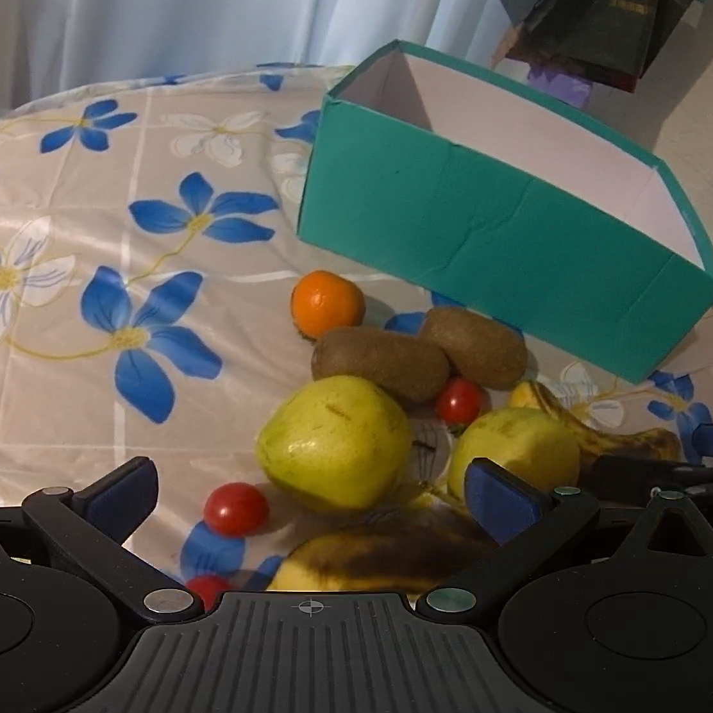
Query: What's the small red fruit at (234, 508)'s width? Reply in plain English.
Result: The width of the small red fruit at (234, 508) is 1.1 inches.
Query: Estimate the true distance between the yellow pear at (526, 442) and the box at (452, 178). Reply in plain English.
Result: The yellow pear at (526, 442) and the box at (452, 178) are 5.9 inches apart.
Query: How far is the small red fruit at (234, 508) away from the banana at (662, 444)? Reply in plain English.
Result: The straight-line distance between the small red fruit at (234, 508) and the banana at (662, 444) is 9.8 inches.
